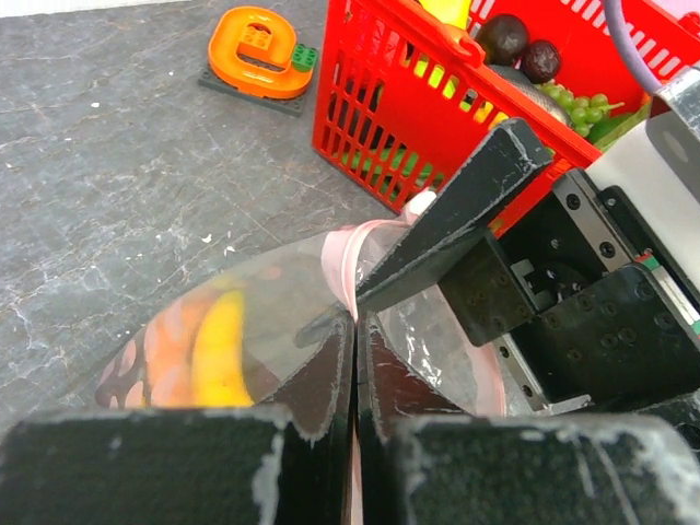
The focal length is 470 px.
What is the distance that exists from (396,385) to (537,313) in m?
0.113

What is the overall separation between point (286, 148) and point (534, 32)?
0.346 meters

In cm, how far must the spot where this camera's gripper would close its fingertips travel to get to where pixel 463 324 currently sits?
9.2

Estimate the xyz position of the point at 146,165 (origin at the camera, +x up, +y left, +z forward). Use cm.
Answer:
(10.2, 21.5, 50.3)

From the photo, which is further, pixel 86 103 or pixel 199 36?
pixel 199 36

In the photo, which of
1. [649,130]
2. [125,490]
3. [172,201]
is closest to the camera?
[125,490]

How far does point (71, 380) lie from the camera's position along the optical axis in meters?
0.389

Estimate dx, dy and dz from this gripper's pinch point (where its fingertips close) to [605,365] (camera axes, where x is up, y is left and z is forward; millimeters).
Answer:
(-17, -87, 12)

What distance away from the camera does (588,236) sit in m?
0.157

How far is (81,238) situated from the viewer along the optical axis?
44.6 cm

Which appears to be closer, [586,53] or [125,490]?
[125,490]

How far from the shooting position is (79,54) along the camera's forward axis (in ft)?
1.792

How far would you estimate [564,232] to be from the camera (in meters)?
0.177

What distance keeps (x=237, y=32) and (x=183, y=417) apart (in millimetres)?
649

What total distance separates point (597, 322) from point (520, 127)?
0.071 metres

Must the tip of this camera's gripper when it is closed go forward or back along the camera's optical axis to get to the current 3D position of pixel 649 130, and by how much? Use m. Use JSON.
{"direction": "back", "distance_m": 0.024}

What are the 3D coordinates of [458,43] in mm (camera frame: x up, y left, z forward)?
(162, -81, 346)

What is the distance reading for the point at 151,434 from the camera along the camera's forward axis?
3.3cm

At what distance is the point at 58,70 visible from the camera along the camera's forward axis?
0.527 meters

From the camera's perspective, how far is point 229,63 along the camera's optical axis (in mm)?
570

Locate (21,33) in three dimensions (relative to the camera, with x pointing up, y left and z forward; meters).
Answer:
(0.257, 0.369, 0.537)

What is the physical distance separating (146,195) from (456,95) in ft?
1.048

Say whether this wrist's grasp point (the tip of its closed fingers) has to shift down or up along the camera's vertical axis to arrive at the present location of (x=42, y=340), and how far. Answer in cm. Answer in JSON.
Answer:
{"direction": "down", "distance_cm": 4.6}

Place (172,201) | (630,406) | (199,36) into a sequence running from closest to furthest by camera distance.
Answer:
1. (630,406)
2. (172,201)
3. (199,36)

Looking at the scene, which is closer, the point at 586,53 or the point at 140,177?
the point at 140,177

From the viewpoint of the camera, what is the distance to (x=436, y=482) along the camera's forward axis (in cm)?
3.0

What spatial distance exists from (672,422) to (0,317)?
464 millimetres
